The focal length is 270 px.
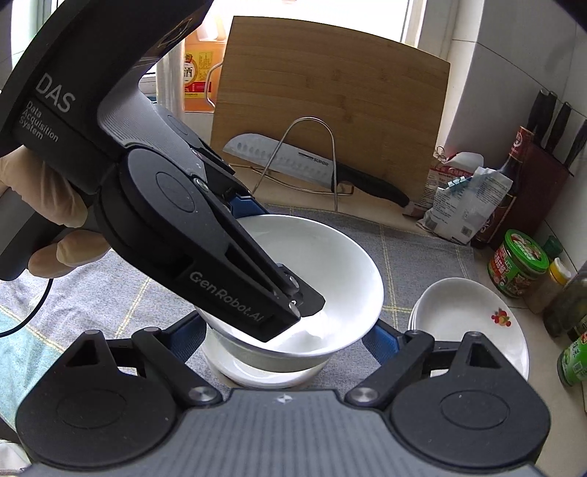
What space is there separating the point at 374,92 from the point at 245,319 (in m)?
0.393

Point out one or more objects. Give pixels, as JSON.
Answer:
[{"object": "smaller white dish", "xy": [264, 375]}]

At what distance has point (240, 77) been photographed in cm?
35.3

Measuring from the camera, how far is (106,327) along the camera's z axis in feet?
0.817

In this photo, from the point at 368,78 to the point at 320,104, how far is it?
87 mm

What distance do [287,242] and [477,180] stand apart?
0.373 metres

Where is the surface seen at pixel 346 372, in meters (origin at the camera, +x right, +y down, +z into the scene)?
(0.063, 0.122, 0.253)

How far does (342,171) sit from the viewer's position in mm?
385

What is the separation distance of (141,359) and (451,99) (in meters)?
0.579

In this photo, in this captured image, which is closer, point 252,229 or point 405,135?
point 252,229

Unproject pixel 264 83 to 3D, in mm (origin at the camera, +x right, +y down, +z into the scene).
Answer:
(-29, -254, 354)

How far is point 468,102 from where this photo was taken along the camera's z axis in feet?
1.160

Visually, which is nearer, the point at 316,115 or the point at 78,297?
the point at 78,297

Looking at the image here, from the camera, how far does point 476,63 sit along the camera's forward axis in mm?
299

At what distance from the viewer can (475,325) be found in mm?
279

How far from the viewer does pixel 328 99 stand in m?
0.357

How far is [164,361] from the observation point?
7.1 centimetres

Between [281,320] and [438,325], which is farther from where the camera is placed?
[438,325]
